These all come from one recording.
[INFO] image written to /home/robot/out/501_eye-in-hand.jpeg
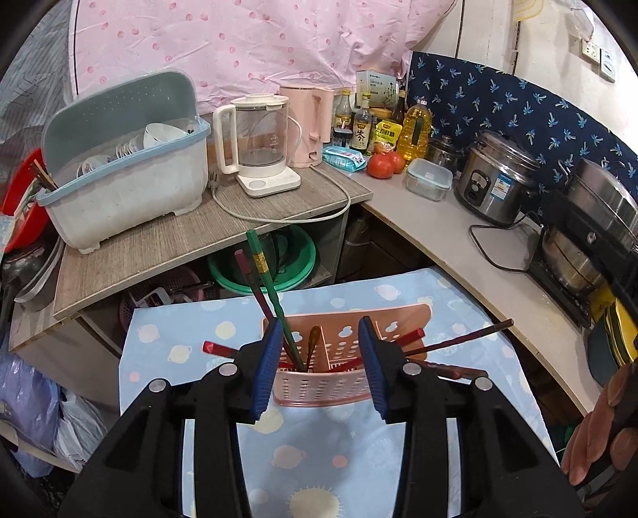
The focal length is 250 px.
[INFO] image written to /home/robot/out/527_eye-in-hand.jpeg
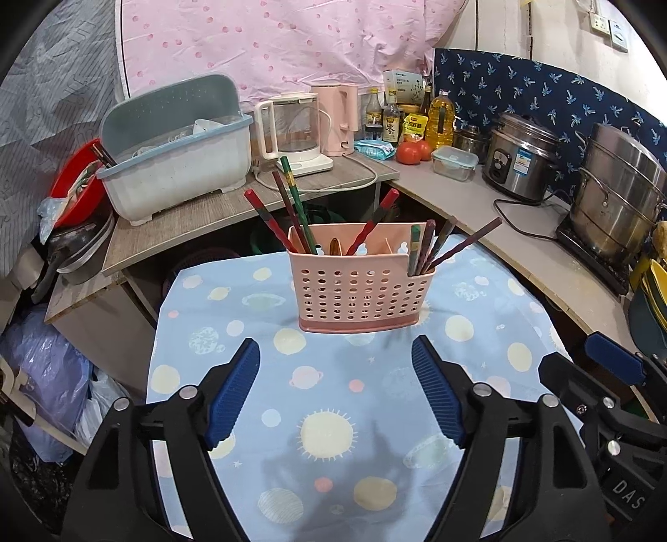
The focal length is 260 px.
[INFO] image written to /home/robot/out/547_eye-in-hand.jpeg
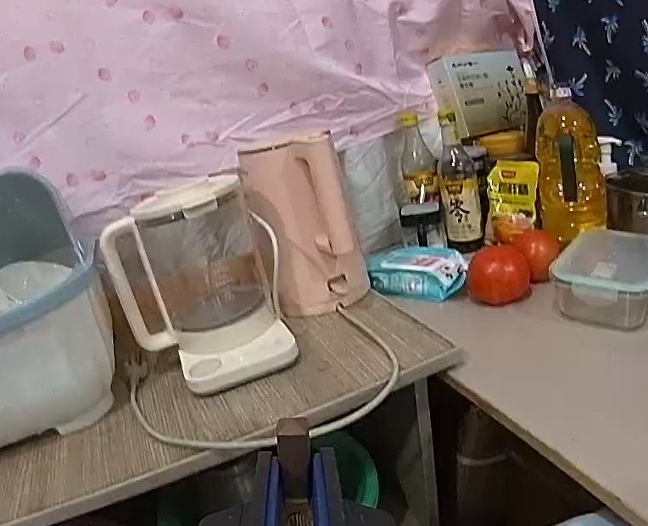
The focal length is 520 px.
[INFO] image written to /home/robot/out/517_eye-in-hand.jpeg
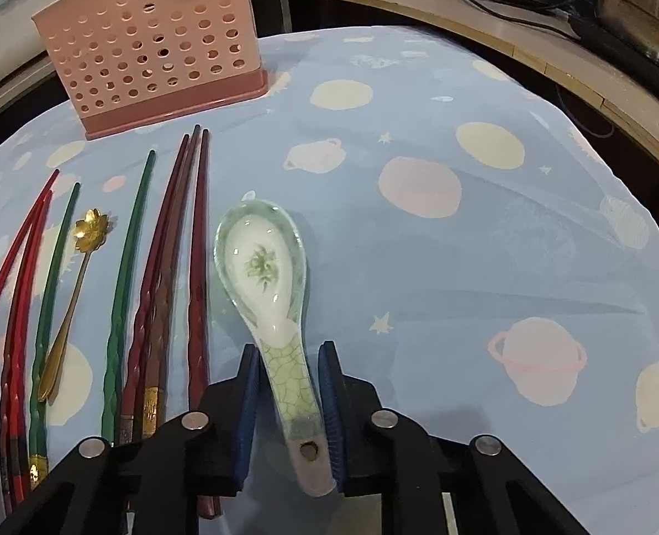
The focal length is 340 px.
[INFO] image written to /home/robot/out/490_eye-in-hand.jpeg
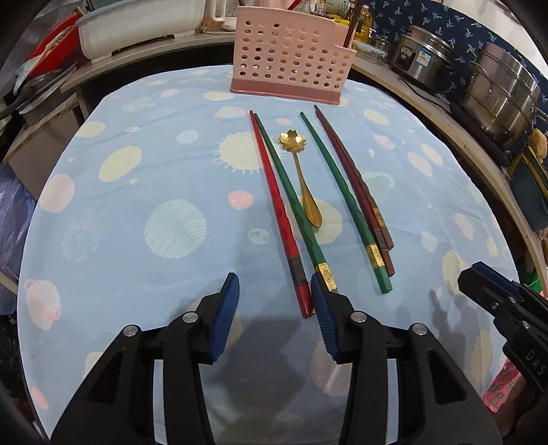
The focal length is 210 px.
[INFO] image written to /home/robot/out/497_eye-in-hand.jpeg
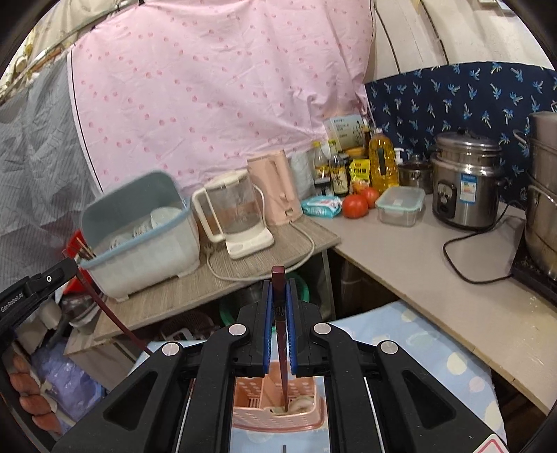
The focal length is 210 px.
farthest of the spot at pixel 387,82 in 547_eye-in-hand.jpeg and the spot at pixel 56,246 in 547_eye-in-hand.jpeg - the spot at pixel 387,82 in 547_eye-in-hand.jpeg
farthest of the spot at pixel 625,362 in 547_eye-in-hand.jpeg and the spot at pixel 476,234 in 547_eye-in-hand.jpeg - the spot at pixel 476,234 in 547_eye-in-hand.jpeg
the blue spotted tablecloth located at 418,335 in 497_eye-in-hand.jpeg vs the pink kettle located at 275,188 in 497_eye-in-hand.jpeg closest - the blue spotted tablecloth
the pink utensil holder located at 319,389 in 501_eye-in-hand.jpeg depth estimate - 9.3 inches
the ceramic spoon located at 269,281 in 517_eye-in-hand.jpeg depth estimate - 5.5 inches
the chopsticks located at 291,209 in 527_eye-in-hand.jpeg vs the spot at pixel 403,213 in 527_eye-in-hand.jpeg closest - the chopsticks located at 291,209 in 527_eye-in-hand.jpeg
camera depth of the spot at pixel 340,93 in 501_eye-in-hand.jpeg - 31.6 inches
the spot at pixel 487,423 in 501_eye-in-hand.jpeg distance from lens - 1.8 inches
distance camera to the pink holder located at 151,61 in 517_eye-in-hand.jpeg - 8.2 inches
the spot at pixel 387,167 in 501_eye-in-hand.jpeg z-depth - 28.2 inches
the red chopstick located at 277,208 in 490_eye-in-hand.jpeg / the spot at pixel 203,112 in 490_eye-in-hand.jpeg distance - 6.8 inches
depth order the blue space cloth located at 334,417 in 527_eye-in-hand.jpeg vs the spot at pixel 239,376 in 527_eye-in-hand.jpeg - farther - the blue space cloth located at 334,417 in 527_eye-in-hand.jpeg
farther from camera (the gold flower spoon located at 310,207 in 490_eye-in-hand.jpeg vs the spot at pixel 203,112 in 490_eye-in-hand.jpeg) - the spot at pixel 203,112 in 490_eye-in-hand.jpeg
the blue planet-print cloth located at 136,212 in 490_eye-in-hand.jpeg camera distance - 5.5 inches
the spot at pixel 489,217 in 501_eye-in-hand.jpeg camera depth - 24.6 inches
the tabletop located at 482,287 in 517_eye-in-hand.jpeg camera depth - 5.7 inches
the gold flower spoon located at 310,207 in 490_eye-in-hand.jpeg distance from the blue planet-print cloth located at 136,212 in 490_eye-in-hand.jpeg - 5.4 inches
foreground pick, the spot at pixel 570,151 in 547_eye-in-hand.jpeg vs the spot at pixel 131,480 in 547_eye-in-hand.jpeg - the spot at pixel 131,480 in 547_eye-in-hand.jpeg
